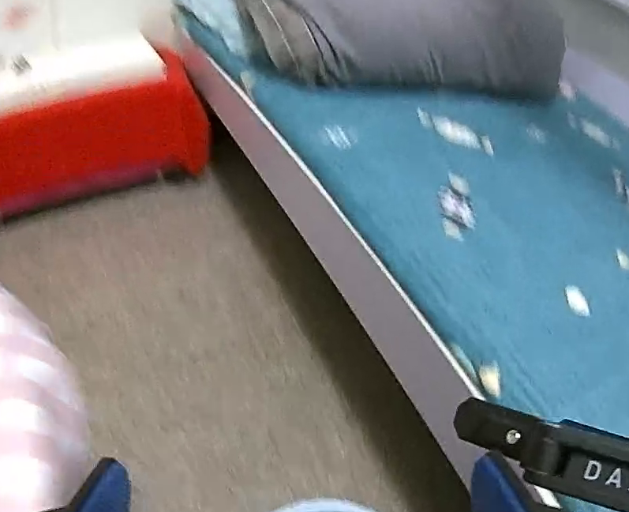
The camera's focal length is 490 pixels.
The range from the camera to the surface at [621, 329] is 0.63 metres.
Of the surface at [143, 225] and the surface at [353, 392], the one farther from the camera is the surface at [143, 225].
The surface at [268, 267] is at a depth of 1.22 metres.
